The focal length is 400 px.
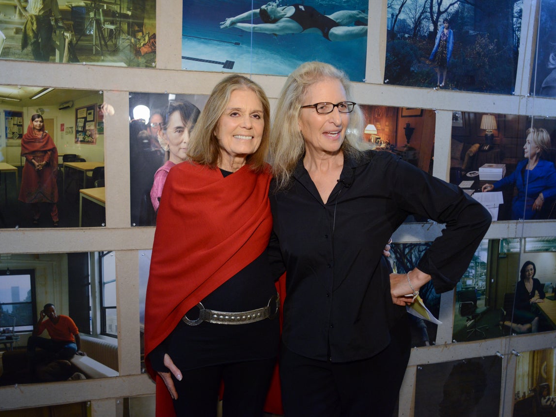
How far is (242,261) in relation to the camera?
1519 mm

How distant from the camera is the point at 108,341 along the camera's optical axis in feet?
6.43

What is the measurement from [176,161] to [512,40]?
6.52 ft

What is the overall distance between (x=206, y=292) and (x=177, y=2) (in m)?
1.33

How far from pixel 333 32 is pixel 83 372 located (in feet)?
6.83

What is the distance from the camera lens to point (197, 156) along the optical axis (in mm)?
1623

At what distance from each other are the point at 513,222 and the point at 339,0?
1.62 m

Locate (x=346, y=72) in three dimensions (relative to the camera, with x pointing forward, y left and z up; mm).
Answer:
(2102, -353, 701)

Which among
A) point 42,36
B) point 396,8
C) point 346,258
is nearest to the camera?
point 346,258

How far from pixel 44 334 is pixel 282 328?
45.6 inches

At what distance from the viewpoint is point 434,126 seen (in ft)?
7.42

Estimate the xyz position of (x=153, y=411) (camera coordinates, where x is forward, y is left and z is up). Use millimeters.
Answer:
(2062, 637, -1038)

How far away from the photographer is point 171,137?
1913 mm

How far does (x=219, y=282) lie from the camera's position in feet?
4.92

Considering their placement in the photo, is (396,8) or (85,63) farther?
(396,8)

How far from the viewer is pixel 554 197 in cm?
249

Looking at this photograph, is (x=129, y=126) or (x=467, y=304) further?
(x=467, y=304)

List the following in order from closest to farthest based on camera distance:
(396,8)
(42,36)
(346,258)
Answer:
(346,258)
(42,36)
(396,8)

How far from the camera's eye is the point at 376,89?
216cm

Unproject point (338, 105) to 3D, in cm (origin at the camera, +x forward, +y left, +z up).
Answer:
(150, -22, 38)

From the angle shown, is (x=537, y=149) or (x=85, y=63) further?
(x=537, y=149)

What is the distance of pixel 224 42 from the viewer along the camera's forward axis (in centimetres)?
192

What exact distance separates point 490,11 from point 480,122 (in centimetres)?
60
